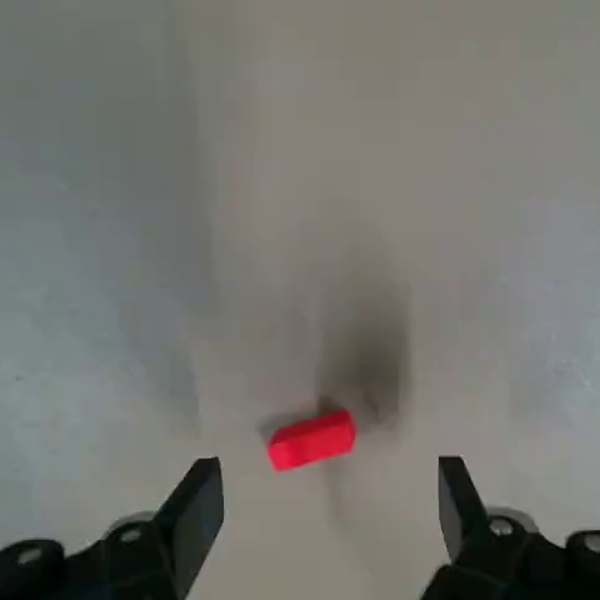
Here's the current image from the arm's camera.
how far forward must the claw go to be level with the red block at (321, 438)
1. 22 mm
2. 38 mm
1. 22 mm
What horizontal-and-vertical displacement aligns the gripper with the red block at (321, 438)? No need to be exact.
left: 6 mm and up: 2 mm
